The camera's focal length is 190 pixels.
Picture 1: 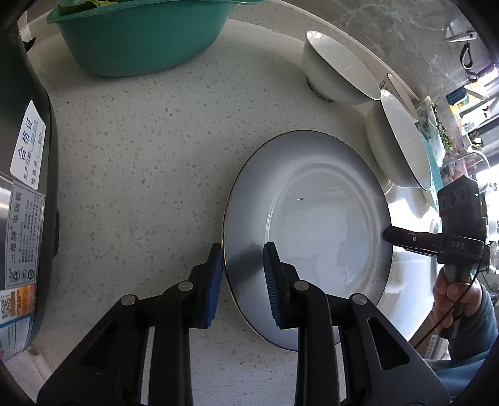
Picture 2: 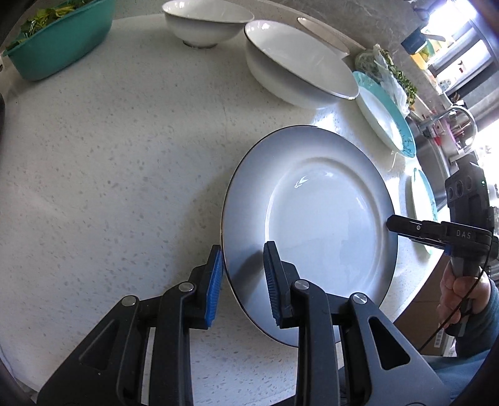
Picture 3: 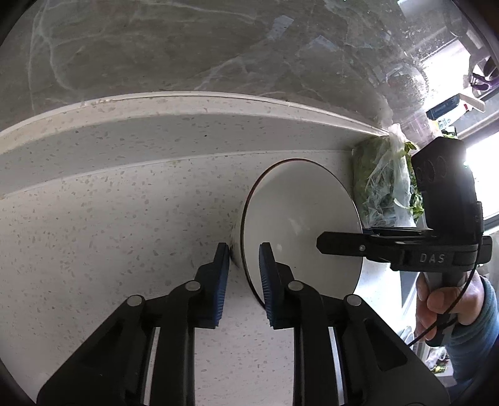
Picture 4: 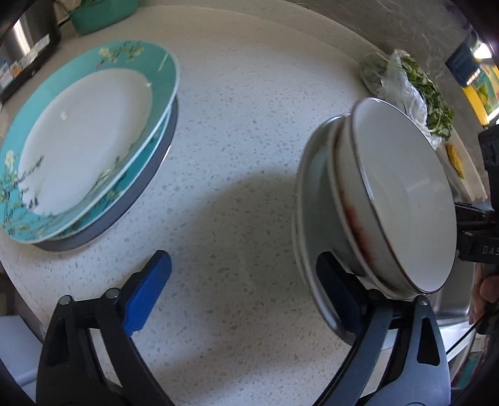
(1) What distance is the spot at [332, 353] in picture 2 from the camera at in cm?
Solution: ~4.0 cm
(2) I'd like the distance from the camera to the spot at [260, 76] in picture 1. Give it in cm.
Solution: ~20.0 cm
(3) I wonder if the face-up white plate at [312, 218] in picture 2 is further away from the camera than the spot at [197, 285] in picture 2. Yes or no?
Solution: yes
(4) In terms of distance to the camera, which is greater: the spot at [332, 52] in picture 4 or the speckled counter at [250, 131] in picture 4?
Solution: the spot at [332, 52] in picture 4
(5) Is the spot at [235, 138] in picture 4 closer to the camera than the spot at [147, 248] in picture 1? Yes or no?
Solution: no
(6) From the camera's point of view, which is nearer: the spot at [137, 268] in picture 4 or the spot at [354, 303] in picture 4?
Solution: the spot at [354, 303] in picture 4
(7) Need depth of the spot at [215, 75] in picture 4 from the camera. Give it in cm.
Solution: ~19.5 cm
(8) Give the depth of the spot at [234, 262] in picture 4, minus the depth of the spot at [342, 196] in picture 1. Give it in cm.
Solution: -4.1 cm
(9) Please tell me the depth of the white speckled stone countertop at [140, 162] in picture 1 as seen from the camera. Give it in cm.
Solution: ~13.3 cm
